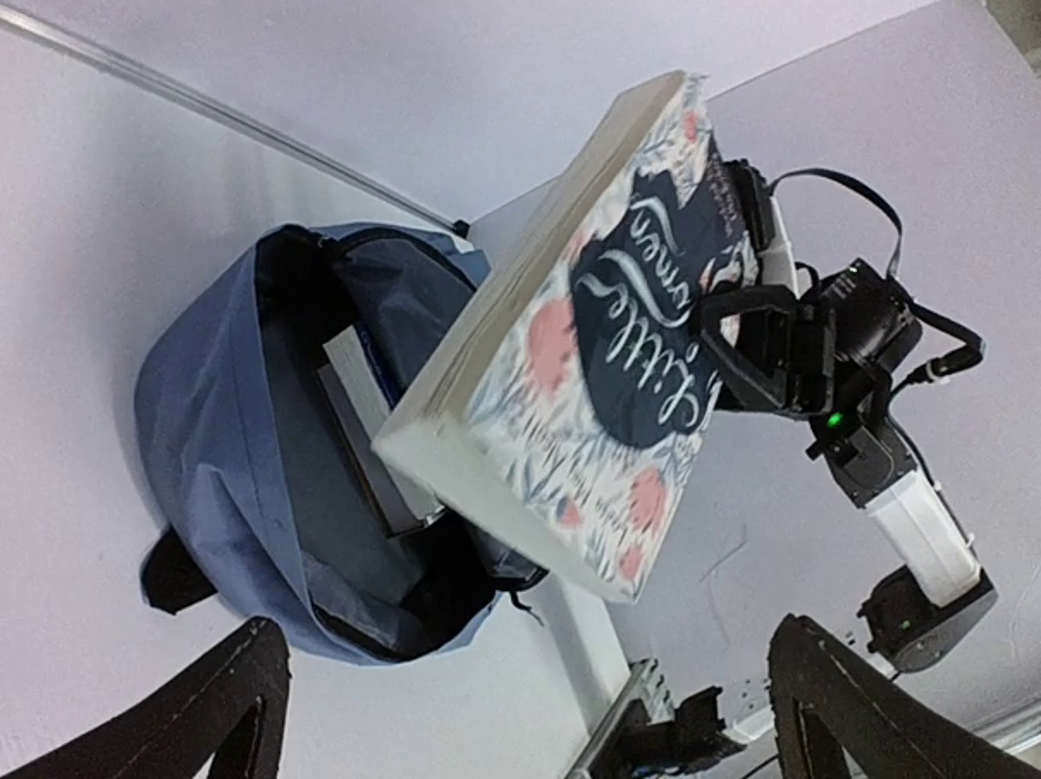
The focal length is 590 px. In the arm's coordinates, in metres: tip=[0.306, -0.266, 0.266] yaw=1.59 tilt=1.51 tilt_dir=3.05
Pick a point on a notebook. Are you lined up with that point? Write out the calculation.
Notebook: at (553, 422)
Going straight down, the gripper lands at: (36, 707)
Error right in the image ≈ 0.020 m
Error up in the image ≈ 0.090 m
Image right, in the arm's axes = (cos(yaw), sin(yaw)) = (cos(1.59), sin(1.59)) = (-0.019, 1.000)
Image up, in the arm's axes = (-sin(yaw), cos(yaw)) = (-1.000, -0.019)
Move = error right × image right + error up × image up = 0.020 × (-0.019, 1.000) + 0.090 × (-1.000, -0.019) = (-0.090, 0.018) m
New position = tip + move = (0.306, -0.266) + (-0.090, 0.018) = (0.216, -0.248) m
Distance to move = √((-0.090)² + 0.018²) = 0.092 m
Lined up (within 0.02 m)? 0.092 ≥ 0.02, so no
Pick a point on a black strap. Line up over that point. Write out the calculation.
Black strap: at (174, 582)
Going straight down, the gripper lands at: (36, 707)
Error right in the image ≈ 0.037 m
Error up in the image ≈ 0.107 m
Image right, in the arm's axes = (cos(yaw), sin(yaw)) = (cos(1.59), sin(1.59)) = (-0.019, 1.000)
Image up, in the arm's axes = (-sin(yaw), cos(yaw)) = (-1.000, -0.019)
Move = error right × image right + error up × image up = 0.037 × (-0.019, 1.000) + 0.107 × (-1.000, -0.019) = (-0.108, 0.035) m
New position = tip + move = (0.306, -0.266) + (-0.108, 0.035) = (0.198, -0.231) m
Distance to move = √((-0.108)² + 0.035²) = 0.114 m
Lined up already (within 0.02 m)? 0.114 ≥ 0.02, so no
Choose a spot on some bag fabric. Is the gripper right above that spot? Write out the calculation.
Bag fabric: at (250, 473)
Going straight down, the gripper lands at: (36, 707)
Error right in the image ≈ 0.014 m
Error up in the image ≈ 0.140 m
Image right, in the arm's axes = (cos(yaw), sin(yaw)) = (cos(1.59), sin(1.59)) = (-0.019, 1.000)
Image up, in the arm's axes = (-sin(yaw), cos(yaw)) = (-1.000, -0.019)
Move = error right × image right + error up × image up = 0.014 × (-0.019, 1.000) + 0.140 × (-1.000, -0.019) = (-0.140, 0.011) m
New position = tip + move = (0.306, -0.266) + (-0.140, 0.011) = (0.166, -0.255) m
Distance to move = √((-0.140)² + 0.011²) = 0.140 m
Lined up (within 0.02 m)? 0.140 ≥ 0.02, so no
